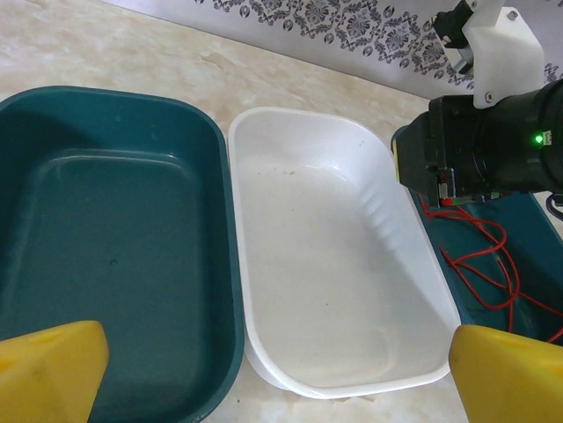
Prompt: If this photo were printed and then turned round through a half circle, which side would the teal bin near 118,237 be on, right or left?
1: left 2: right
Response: 2

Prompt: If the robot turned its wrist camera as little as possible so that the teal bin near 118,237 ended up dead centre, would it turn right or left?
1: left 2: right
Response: 1

